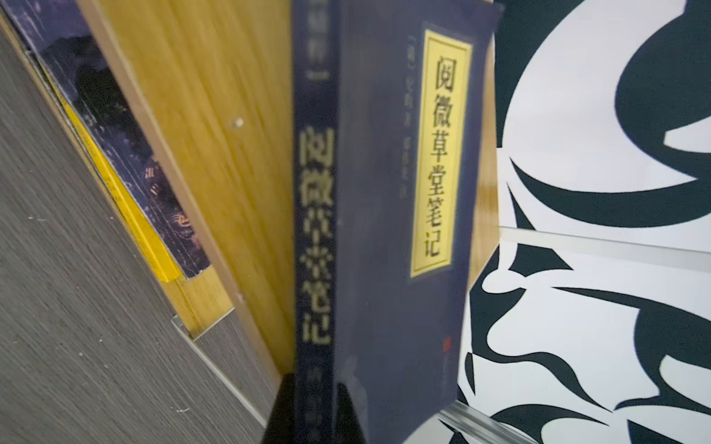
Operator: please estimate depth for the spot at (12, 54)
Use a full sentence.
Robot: From the lens, the spot at (12, 54) is about 6.8 in away.
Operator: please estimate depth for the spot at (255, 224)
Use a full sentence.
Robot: From the lens, the spot at (255, 224) is about 3.2 in away.
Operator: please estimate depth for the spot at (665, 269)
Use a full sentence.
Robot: From the lens, the spot at (665, 269) is about 12.5 in away.
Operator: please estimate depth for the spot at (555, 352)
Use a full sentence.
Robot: From the lens, the spot at (555, 352) is about 17.5 in away.
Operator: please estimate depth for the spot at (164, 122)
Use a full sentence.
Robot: From the lens, the spot at (164, 122) is about 2.6 in away.
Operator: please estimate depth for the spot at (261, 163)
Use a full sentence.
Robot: From the lens, the spot at (261, 163) is about 3.2 in away.
